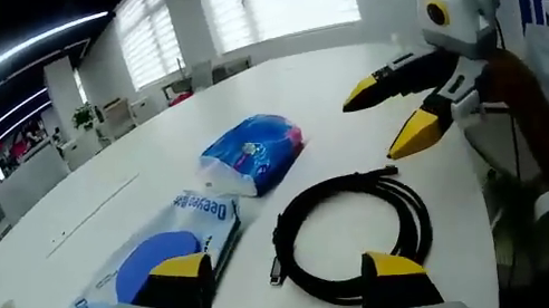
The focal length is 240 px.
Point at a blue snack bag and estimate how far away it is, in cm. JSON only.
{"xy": [250, 159], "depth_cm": 28.6}
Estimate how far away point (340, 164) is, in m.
0.287
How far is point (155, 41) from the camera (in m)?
3.032
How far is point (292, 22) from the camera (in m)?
2.129
